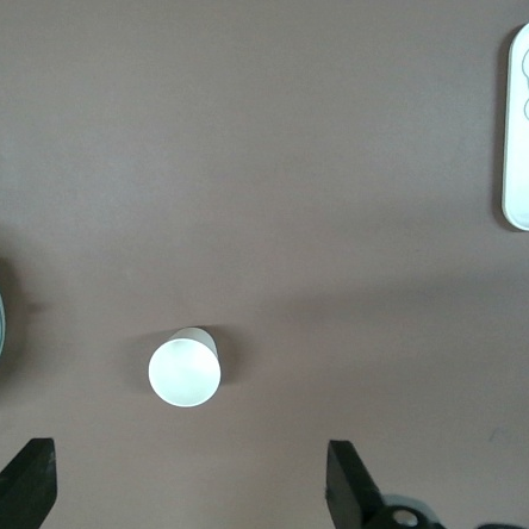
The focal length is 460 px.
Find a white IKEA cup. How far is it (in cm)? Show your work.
Pixel: (184, 368)
Opposite edges: (149, 367), (219, 367)
Size in the image = 219 - 149 = 70 px
True size ≈ 7.3 cm
Distance from the camera = focal length × true size / size in the image = 460 × 7.3 / 70 = 48.0 cm
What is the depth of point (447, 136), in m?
0.51
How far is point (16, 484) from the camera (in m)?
0.12
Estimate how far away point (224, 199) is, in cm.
53.6
